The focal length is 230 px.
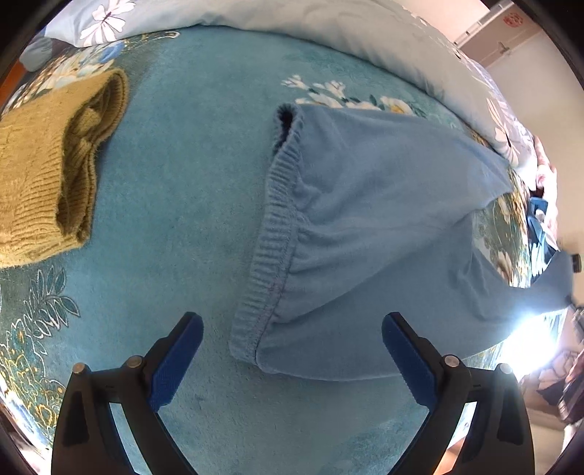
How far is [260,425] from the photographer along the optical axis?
14.8cm

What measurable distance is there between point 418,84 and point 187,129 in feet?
1.322

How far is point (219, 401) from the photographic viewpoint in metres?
0.144

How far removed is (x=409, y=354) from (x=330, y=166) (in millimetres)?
181

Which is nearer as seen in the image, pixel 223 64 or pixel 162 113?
pixel 162 113

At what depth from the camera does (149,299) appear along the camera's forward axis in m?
0.143

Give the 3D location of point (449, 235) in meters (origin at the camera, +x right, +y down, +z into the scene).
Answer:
(0.201, -0.020, 0.232)

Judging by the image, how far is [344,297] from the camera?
0.590 feet

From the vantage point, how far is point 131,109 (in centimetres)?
15.9

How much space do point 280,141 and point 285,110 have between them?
27mm

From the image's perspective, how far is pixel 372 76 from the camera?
26.3cm

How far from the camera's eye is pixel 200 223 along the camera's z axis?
165 millimetres

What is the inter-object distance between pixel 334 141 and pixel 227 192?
125 mm

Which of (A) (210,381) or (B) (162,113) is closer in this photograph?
(A) (210,381)

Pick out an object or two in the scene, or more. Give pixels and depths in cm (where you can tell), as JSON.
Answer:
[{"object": "ribbed waistband", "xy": [270, 238], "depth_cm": 14.4}, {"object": "folded mustard knit sweater", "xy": [44, 175]}, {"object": "teal floral bedspread", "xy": [190, 175], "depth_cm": 16.8}]

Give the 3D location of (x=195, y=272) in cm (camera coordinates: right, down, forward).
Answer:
(-7.1, 1.6, 15.8)

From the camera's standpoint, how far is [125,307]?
5.35 inches

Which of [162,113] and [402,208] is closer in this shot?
[162,113]
